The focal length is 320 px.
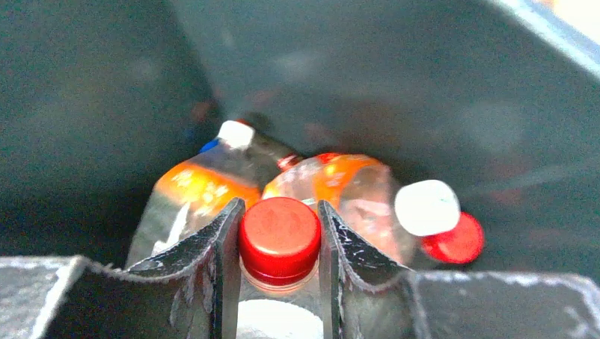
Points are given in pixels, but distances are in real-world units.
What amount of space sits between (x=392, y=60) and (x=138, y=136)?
0.751ft

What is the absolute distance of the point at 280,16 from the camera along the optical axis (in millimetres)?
177

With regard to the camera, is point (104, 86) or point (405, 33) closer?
point (405, 33)

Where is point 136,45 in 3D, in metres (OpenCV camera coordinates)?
(-0.114, -0.087, 0.223)

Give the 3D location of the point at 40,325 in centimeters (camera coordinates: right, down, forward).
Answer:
(-2.5, 1.5, 3.0)

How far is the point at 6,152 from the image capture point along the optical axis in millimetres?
191

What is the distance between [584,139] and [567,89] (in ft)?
0.07

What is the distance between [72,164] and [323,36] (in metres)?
0.21

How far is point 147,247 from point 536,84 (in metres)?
0.28

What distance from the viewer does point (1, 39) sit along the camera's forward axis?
0.512ft

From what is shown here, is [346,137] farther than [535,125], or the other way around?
[346,137]

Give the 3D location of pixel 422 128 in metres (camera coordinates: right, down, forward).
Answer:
(0.068, -0.023, 0.180)

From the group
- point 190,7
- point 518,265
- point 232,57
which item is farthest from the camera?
point 232,57

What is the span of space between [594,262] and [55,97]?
0.30 m

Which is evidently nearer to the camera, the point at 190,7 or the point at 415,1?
the point at 415,1

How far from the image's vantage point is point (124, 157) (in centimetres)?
28.5

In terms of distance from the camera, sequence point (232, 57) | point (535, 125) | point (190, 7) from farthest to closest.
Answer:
point (232, 57) > point (190, 7) > point (535, 125)

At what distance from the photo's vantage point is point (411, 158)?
0.21 m

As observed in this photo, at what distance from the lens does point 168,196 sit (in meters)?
0.27

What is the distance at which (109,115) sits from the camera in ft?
0.79

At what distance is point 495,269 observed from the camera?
19.6 cm

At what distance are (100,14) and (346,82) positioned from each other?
15.1 cm

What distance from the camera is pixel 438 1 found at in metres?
0.12
